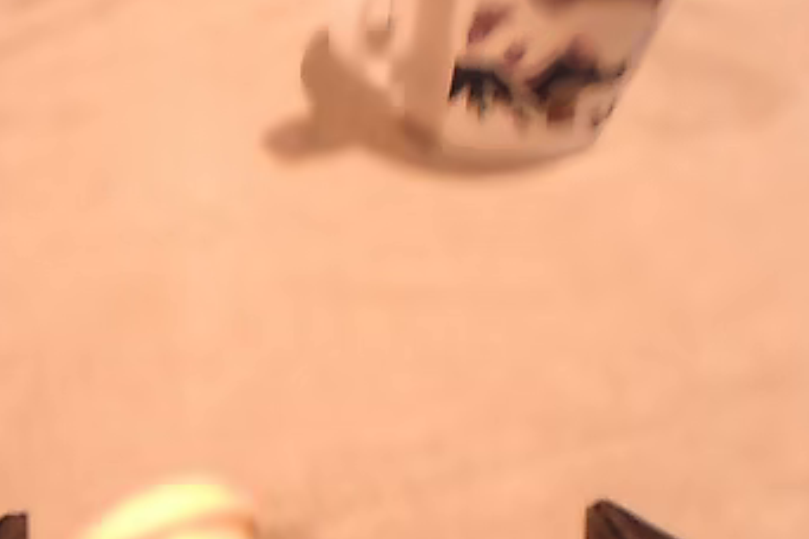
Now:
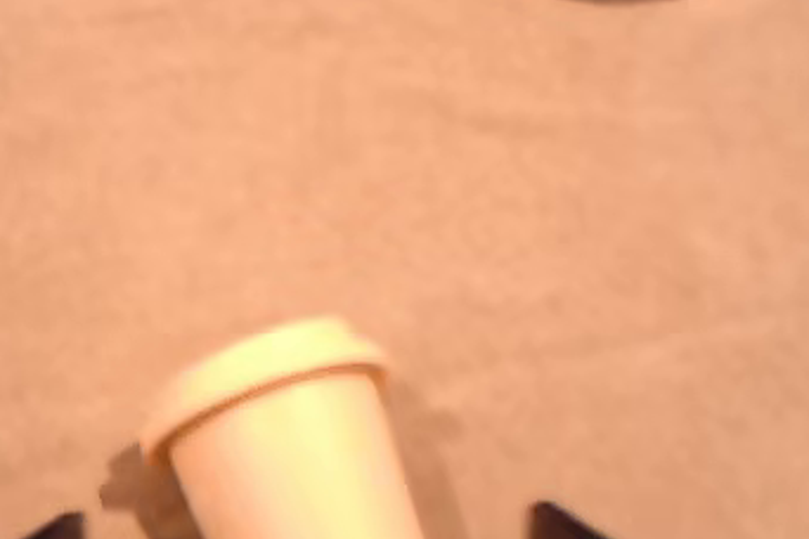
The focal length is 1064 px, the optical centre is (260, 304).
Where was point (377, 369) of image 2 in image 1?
[247, 518]
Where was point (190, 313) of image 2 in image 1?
[111, 483]
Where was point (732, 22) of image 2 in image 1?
[598, 182]
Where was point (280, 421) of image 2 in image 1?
out of view
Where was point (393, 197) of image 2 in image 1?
[291, 367]
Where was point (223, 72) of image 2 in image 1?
[144, 276]
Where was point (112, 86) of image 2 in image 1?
[49, 299]
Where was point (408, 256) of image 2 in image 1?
[302, 416]
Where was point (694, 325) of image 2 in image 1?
[559, 451]
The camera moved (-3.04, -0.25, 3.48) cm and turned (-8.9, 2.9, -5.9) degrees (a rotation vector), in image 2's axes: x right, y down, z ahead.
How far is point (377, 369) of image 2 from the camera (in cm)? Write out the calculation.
Same point in image 1: (247, 518)
Lens distortion: small
Corrected for the turn = (247, 518) rotated by (8.9, -2.9, 5.9) degrees = (181, 345)
Parallax in x = 181 − 377 = -196 px
Pixels from centre = 181 − 260 = -79 px
Depth = (focal length × move right − pixels from centre × move ahead) / parallax = (1064 × (-3.04) − (-79) × 3.48) / (-196) = (-3234.56 − (-274.92)) / (-196) = -2959.64 / (-196) = 15.1 cm
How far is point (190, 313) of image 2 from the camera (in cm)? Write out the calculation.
Same point in image 1: (111, 483)
Lens distortion: small
Corrected for the turn = (111, 483) rotated by (8.9, -2.9, 5.9) degrees = (49, 298)
Parallax in x = 49 − 190 = -141 px
Pixels from centre = 49 − 260 = -211 px
Depth = (focal length × move right − pixels from centre × move ahead) / parallax = (1064 × (-3.04) − (-211) × 3.48) / (-141) = (-3234.56 − (-734.28)) / (-141) = -2500.28 / (-141) = 17.7 cm
